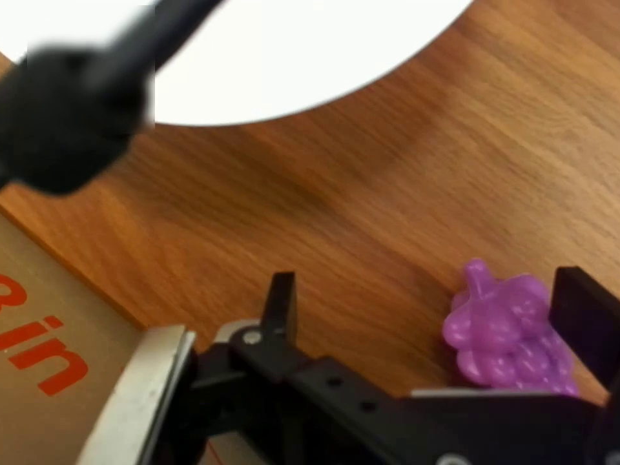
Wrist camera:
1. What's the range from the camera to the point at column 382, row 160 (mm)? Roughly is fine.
Seen from the camera, the point at column 382, row 160 lies at a depth of 215 mm.
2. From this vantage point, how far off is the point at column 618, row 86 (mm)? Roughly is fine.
Relative to the camera, the point at column 618, row 86 sits at a depth of 202 mm.
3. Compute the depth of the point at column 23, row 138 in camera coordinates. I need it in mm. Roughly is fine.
From the viewpoint of this photo, the point at column 23, row 138 is 74 mm away.
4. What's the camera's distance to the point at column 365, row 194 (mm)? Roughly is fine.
Along the camera's viewing axis, the point at column 365, row 194 is 216 mm out.
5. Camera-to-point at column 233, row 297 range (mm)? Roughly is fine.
The scene depth at the point at column 233, row 297 is 222 mm.
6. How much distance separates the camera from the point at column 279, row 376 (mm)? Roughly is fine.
The z-distance from the camera to the point at column 279, row 376 is 95 mm.
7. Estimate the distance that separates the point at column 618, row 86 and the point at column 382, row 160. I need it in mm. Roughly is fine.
As the crow flies, the point at column 618, row 86 to the point at column 382, row 160 is 109 mm.
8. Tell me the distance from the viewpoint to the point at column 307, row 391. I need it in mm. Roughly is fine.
The distance from the camera to the point at column 307, row 391 is 87 mm.
